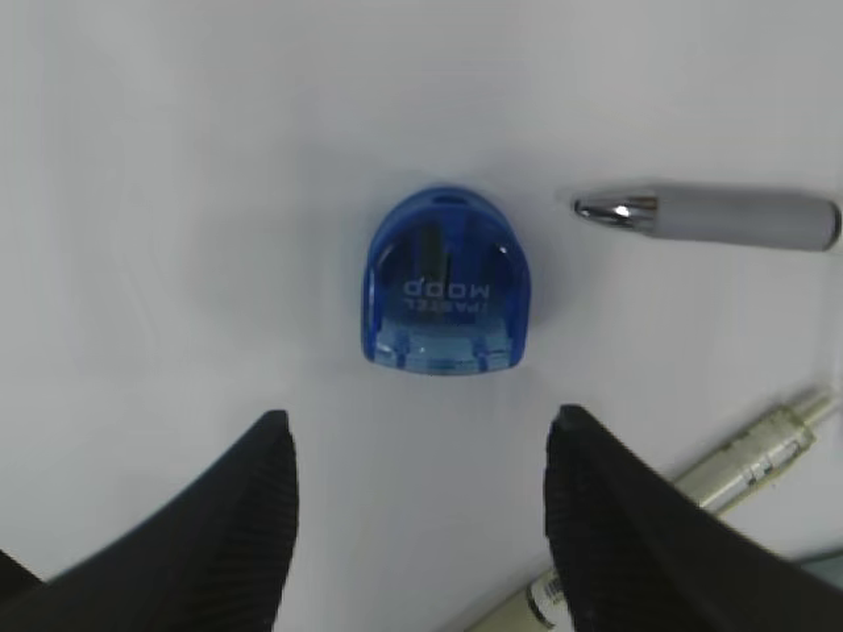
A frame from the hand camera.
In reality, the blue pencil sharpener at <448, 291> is 3.5 cm wide.
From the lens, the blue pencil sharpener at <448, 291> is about 13.4 cm away.
